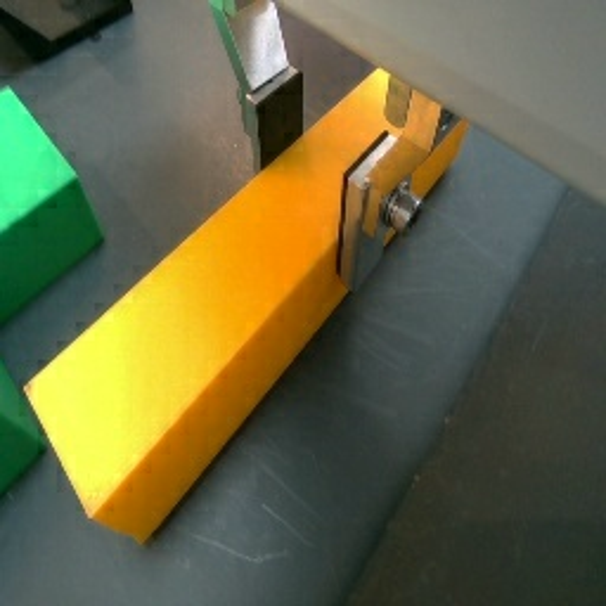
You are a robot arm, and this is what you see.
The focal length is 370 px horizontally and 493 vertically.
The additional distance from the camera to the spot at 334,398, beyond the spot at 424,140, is 4.6 cm.
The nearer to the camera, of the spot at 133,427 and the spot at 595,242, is the spot at 133,427.
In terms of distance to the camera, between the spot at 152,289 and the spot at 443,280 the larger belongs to the spot at 443,280.
